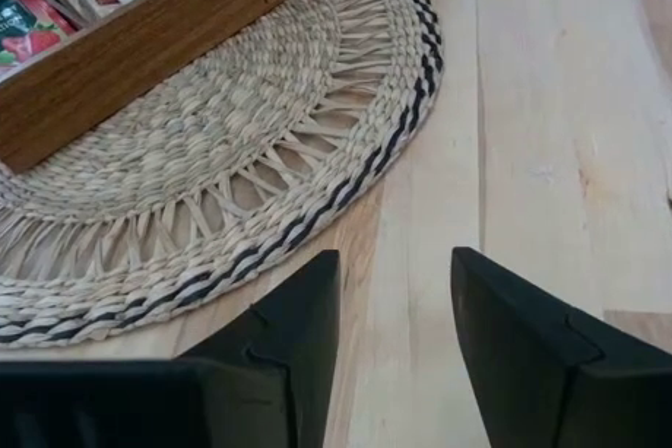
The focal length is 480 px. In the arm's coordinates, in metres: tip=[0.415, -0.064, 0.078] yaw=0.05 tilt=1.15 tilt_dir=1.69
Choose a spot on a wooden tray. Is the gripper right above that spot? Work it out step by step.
Wooden tray: pixel (28, 113)
Going straight down, the gripper lands at: (417, 400)
Gap right in the image: about -0.201 m
Gap up in the image: about 0.152 m
Image right, in the arm's axes = (cos(yaw), sin(yaw)) = (cos(0.05), sin(0.05)) = (0.999, 0.050)
Image up, in the arm's axes = (-sin(yaw), cos(yaw)) = (-0.050, 0.999)
Move = gap right * image right + gap up * image up = -0.201 * (0.999, 0.050) + 0.152 * (-0.050, 0.999) = (-0.208, 0.142) m
Target = tip + move = (0.415, -0.064) + (-0.208, 0.142) = (0.207, 0.078) m
Length of the move = sqrt((-0.208)^2 + 0.142^2) = 0.252 m
Lined up (within 0.02 m)? 0.252 >= 0.02, so no
